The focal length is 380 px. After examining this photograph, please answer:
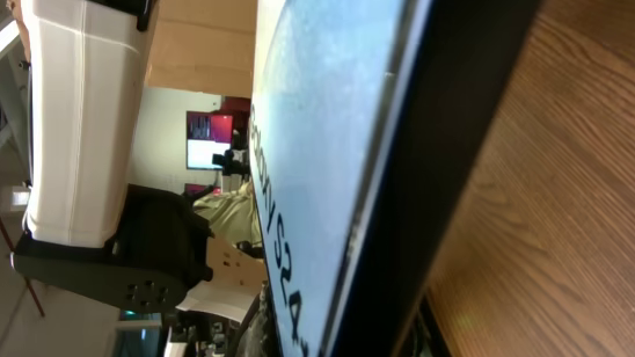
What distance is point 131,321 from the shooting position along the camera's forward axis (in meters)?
4.201

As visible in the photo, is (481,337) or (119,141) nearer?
(119,141)

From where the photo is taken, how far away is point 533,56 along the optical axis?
0.376 meters

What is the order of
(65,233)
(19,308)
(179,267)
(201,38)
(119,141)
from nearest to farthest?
(119,141) < (65,233) < (179,267) < (201,38) < (19,308)

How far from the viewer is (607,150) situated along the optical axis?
11.89 inches

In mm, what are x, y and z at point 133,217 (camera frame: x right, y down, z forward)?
(-150, 32, 300)

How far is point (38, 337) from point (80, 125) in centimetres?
471.2

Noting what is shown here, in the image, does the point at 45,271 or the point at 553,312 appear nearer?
the point at 45,271

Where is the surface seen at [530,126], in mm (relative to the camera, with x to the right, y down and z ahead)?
(209, -51, 376)

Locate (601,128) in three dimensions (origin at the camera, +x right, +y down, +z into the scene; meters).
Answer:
(0.228, -0.041, 0.308)

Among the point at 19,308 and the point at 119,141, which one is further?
the point at 19,308

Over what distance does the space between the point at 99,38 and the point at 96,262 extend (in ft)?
0.540

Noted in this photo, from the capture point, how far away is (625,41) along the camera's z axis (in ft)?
0.970

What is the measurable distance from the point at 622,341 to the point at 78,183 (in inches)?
15.71

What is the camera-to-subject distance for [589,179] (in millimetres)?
315

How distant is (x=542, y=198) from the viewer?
35.7 centimetres

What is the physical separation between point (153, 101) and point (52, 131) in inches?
128.65

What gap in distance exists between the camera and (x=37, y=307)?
3.855m

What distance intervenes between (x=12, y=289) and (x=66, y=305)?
0.544 metres

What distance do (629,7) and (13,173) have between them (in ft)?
14.381

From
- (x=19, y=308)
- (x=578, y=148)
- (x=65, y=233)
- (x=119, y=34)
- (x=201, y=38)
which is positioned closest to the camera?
(x=119, y=34)

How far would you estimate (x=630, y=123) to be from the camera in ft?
0.943

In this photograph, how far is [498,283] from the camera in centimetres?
40.3
